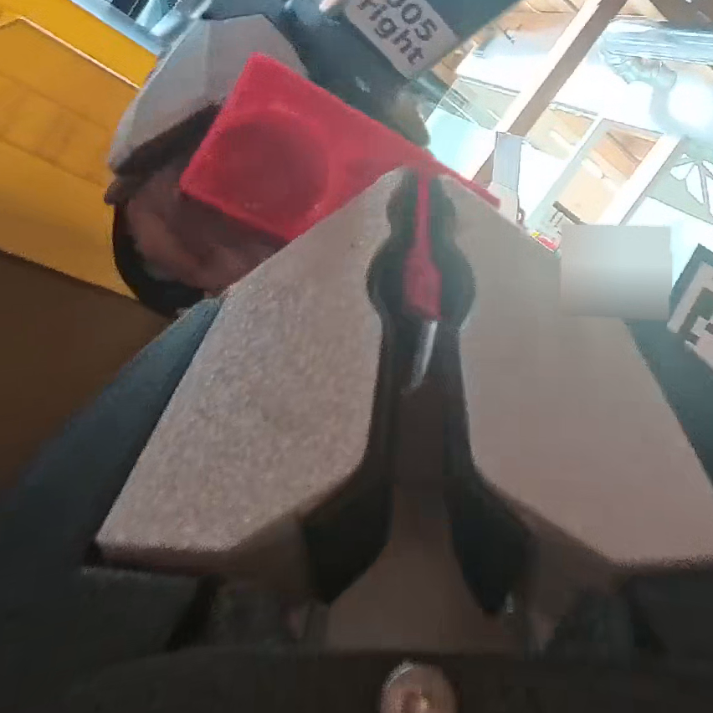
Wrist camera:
Does pixel <32, 371> or pixel <525, 631> sit farther from the camera?
pixel <525, 631>

Does pixel <670, 347> or pixel <36, 298> sit farther from the camera?
pixel <36, 298>

Does pixel <520, 370> or pixel <163, 115> sit farther from the camera?
pixel <163, 115>

Depth reading at pixel <263, 45> in mm?
187

what's the real distance pixel <670, 347> to pixel <263, 45>
I need it in mm.
152

I need the actual distance from pixel <36, 298> to pixel <520, 370>, not the on-screen one. I need it in mm.
289

